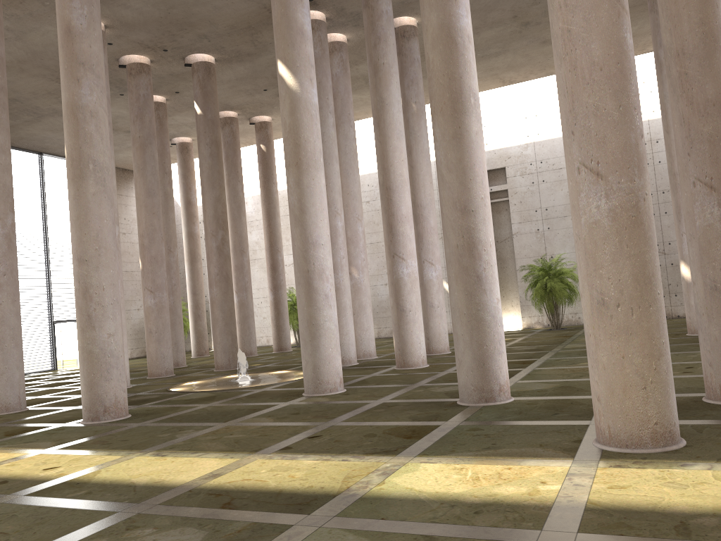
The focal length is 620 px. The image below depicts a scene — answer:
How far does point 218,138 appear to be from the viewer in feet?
68.6

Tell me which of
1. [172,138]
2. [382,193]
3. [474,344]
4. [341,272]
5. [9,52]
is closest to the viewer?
[474,344]

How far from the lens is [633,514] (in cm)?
447

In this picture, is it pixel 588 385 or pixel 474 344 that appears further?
pixel 588 385

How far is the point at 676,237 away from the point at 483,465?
47.4 ft

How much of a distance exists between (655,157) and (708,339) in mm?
19958

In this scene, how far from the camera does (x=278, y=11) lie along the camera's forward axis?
12.8 m

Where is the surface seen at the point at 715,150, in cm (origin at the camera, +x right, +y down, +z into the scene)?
(453, -153, 798)

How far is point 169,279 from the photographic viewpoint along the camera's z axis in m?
23.8

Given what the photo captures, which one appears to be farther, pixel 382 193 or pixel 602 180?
pixel 382 193

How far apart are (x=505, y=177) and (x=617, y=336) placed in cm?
2322

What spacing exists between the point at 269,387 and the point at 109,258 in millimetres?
4733

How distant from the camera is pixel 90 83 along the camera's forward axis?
463 inches

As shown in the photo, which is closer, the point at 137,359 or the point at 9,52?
the point at 9,52

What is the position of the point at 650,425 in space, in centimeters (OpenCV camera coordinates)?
(282, 150, 607)

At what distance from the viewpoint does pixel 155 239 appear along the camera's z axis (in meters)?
20.2

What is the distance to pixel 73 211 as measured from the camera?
456 inches

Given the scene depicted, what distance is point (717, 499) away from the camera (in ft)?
15.1

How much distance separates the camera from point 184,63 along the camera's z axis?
21.4 m

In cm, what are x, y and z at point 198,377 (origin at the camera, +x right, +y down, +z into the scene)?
(-486, 321, 1879)

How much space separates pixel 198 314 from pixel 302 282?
1832cm

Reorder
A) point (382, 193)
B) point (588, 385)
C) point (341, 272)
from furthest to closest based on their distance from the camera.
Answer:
point (341, 272), point (382, 193), point (588, 385)

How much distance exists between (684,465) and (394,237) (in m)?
10.8
